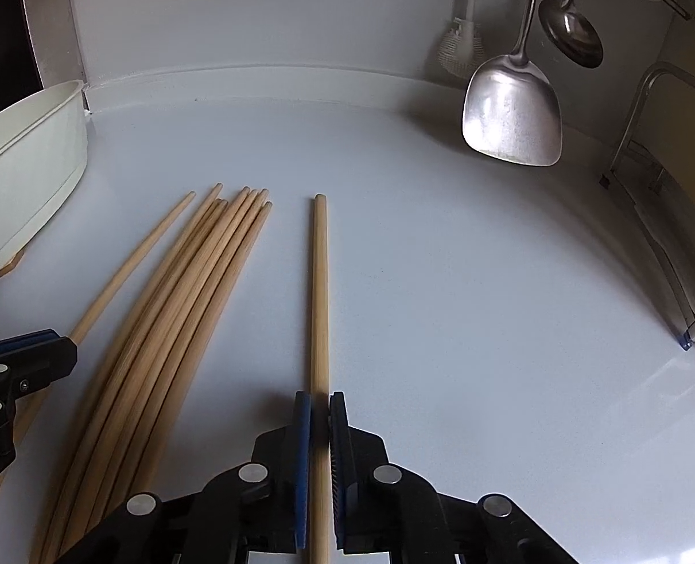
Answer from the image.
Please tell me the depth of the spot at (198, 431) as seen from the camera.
11.4 cm.
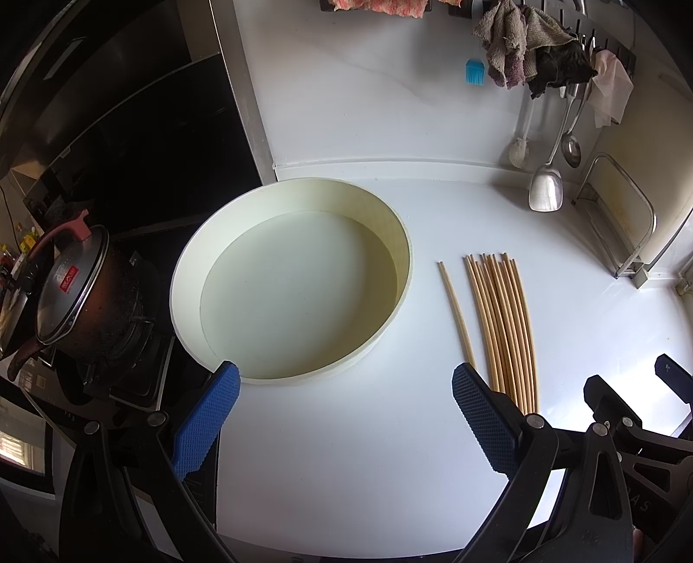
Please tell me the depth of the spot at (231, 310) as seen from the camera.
31.0 cm.
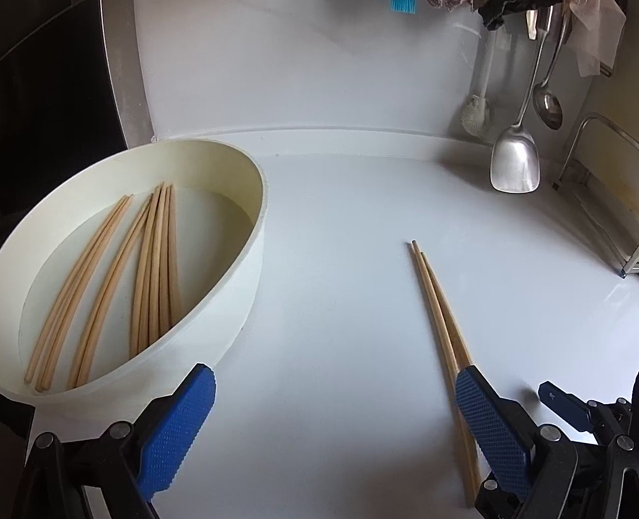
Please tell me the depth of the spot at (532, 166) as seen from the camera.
34.2 cm.
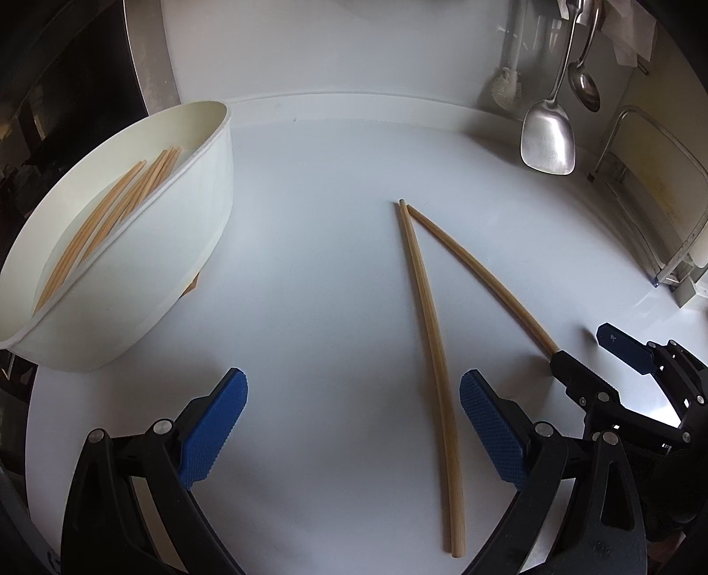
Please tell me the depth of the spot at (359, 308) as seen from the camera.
15.6 cm.
